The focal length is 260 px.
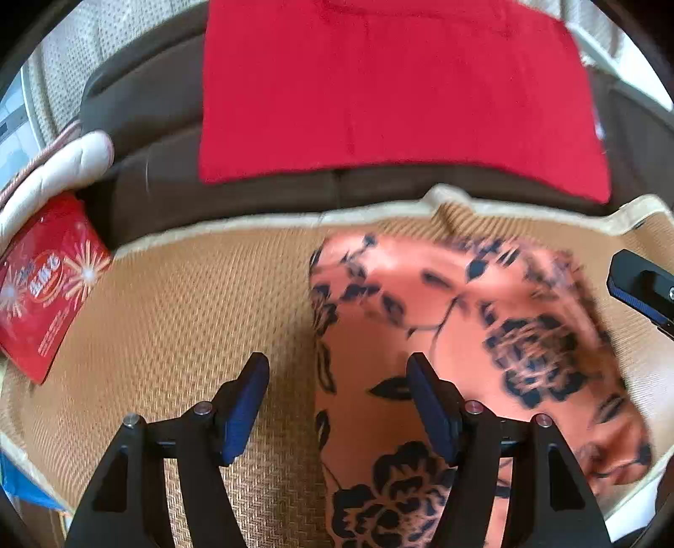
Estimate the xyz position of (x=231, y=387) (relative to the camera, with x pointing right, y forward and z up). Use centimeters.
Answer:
(-4.0, 8.8, -3.7)

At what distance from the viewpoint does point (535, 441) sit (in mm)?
52

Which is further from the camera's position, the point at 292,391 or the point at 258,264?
the point at 258,264

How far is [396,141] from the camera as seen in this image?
1.075ft

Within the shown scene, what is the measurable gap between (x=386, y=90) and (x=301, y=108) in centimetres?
12.9

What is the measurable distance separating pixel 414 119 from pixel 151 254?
0.435 m

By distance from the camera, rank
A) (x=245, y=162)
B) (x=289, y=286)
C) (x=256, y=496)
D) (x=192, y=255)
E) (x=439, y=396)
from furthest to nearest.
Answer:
(x=245, y=162) → (x=192, y=255) → (x=289, y=286) → (x=256, y=496) → (x=439, y=396)

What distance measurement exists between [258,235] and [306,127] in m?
0.178

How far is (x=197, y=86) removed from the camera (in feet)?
0.968

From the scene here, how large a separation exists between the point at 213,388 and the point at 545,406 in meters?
0.231

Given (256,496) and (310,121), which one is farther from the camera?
(310,121)

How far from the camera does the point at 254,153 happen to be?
33.6 centimetres

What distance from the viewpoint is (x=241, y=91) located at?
0.295m

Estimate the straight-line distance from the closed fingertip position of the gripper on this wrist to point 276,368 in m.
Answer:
0.082

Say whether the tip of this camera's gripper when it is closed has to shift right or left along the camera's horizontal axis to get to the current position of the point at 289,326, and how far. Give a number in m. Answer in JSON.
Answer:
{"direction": "left", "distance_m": 0.040}

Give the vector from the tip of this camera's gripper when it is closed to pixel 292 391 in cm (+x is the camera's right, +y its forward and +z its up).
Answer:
(-3.2, 4.9, -4.1)

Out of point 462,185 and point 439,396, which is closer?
point 439,396

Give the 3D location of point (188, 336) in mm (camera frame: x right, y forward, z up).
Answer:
(-140, 214, -45)

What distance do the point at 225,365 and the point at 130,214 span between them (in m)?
0.399

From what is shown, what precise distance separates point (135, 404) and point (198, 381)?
0.078 m

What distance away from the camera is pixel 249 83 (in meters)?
0.290

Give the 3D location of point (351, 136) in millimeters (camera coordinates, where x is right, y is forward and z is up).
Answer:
(21, 328, 220)

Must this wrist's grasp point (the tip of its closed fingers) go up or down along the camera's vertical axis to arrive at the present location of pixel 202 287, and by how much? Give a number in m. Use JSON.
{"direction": "up", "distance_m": 0.036}

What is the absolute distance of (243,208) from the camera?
380 millimetres

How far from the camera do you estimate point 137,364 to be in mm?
195

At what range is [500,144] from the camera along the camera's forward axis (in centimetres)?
31.1

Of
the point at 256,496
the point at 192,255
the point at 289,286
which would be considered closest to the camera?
the point at 256,496
